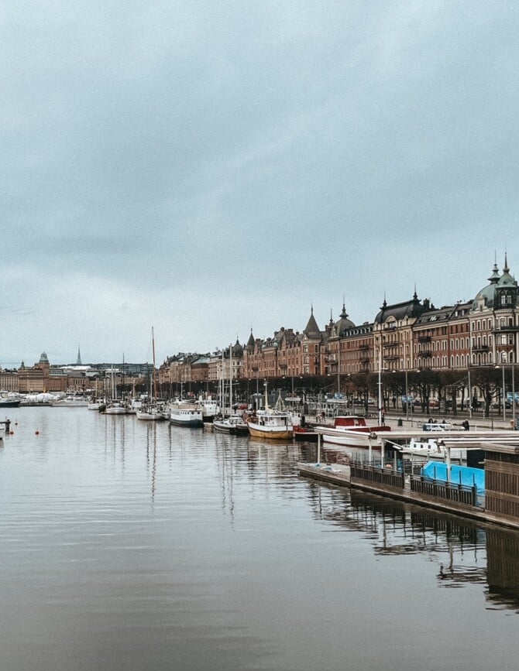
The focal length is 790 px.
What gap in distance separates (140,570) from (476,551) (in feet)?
44.6

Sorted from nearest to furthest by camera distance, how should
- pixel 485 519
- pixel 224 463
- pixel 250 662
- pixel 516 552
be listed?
pixel 250 662
pixel 516 552
pixel 485 519
pixel 224 463

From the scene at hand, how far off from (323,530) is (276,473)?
25312 millimetres

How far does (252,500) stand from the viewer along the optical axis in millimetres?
46955

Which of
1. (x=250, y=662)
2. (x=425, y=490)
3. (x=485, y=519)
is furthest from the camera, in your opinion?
(x=425, y=490)

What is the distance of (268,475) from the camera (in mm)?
60599

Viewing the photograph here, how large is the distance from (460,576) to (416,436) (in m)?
19.5

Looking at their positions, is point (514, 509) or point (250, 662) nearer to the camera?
point (250, 662)

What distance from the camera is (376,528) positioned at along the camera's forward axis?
37.9 metres

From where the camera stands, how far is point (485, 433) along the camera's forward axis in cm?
4555

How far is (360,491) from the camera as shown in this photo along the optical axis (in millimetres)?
50927

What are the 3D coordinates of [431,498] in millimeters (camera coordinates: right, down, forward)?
(9543, 9077, 43726)

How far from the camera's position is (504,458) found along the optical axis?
116ft

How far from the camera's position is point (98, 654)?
19607mm

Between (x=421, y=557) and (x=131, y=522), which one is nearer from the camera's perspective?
(x=421, y=557)

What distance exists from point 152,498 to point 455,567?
78.7 ft

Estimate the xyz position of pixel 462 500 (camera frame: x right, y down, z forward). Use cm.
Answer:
(1041, 850, 4036)

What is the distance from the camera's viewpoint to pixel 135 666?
18716 millimetres

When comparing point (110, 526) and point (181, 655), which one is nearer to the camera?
point (181, 655)

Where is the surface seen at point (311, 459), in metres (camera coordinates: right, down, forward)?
(4.95, 11.77, 74.60)

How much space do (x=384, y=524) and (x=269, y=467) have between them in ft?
93.0

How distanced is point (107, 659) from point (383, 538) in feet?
61.6
